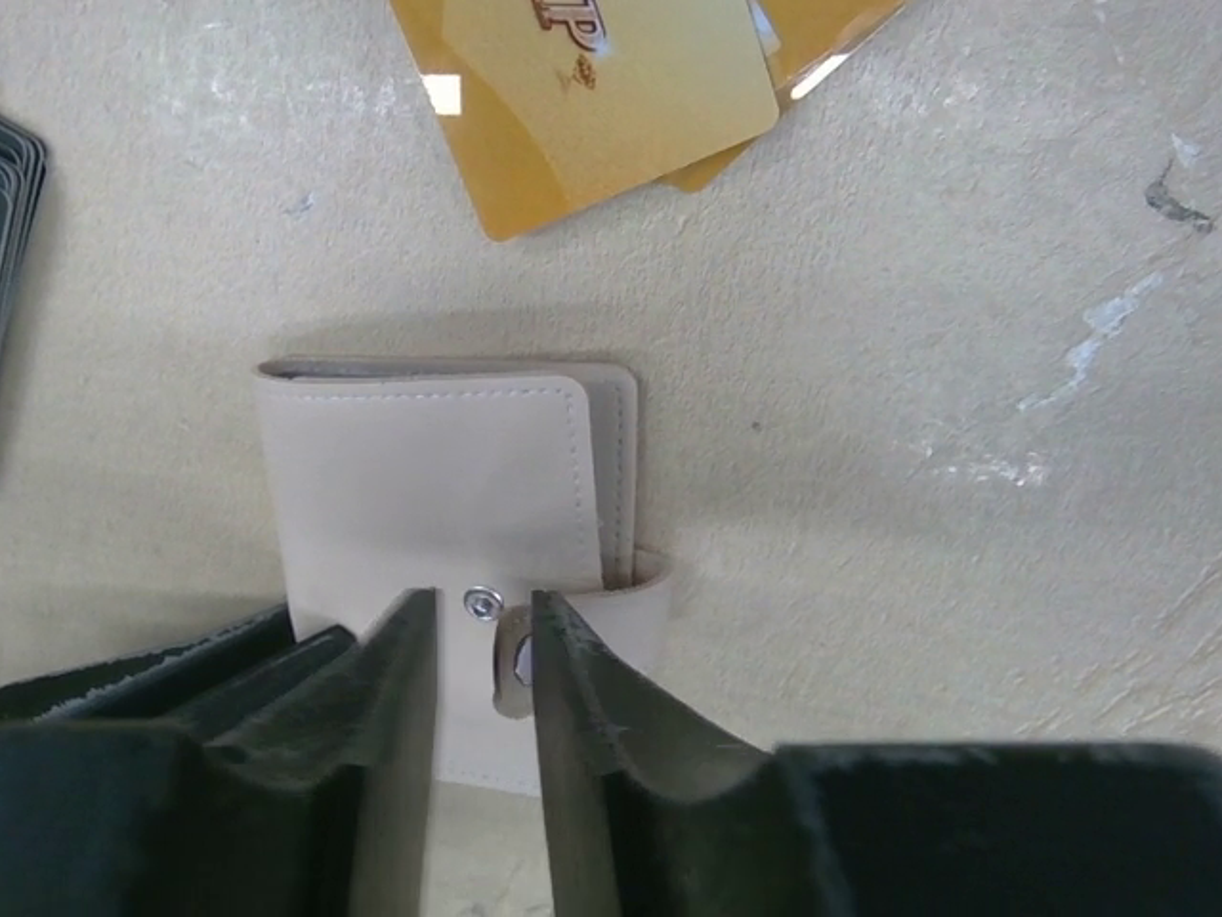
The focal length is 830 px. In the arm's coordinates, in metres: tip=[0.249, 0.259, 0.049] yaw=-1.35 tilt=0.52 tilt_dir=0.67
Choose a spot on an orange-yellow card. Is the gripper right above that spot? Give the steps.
Orange-yellow card: pixel (590, 90)
Where the gripper would land: (515, 556)
Offset right in the image: about 0.012 m
Offset up in the image: about 0.089 m
Image right, in the arm's axes = (cos(yaw), sin(yaw)) = (cos(-1.35), sin(-1.35)) = (0.219, -0.976)
Image up, in the arm's axes = (-sin(yaw), cos(yaw)) = (0.976, 0.219)
Move = offset right * image right + offset up * image up = 0.012 * (0.219, -0.976) + 0.089 * (0.976, 0.219) = (0.089, 0.008) m
New position = tip + move = (0.249, 0.259) + (0.089, 0.008) = (0.338, 0.267) m
Distance to move = sqrt(0.089^2 + 0.008^2) = 0.089 m
Lined up (within 0.02 m)? 0.089 >= 0.02, so no
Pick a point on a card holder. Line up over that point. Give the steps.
Card holder: pixel (449, 463)
Where the gripper would land: (515, 556)
Offset right in the image: about -0.014 m
Offset up in the image: about 0.021 m
Image right, in the arm's axes = (cos(yaw), sin(yaw)) = (cos(-1.35), sin(-1.35)) = (0.219, -0.976)
Image up, in the arm's axes = (-sin(yaw), cos(yaw)) = (0.976, 0.219)
Move = offset right * image right + offset up * image up = -0.014 * (0.219, -0.976) + 0.021 * (0.976, 0.219) = (0.017, 0.018) m
New position = tip + move = (0.249, 0.259) + (0.017, 0.018) = (0.266, 0.277) m
Distance to move = sqrt(0.017^2 + 0.018^2) = 0.025 m
Lined up before moving (within 0.02 m)? 0.025 >= 0.02, so no
